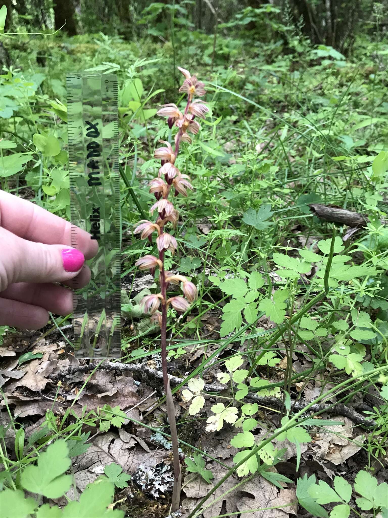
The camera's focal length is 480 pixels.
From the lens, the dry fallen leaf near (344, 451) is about 29 cm away.
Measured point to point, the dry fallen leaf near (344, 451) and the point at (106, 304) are 18 cm apart.
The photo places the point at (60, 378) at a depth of 33 cm.
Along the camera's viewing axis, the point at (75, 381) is 33 cm out.
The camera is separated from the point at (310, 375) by 32 cm.
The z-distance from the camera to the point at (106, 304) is 34 cm.
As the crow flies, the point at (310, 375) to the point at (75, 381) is 16 cm.
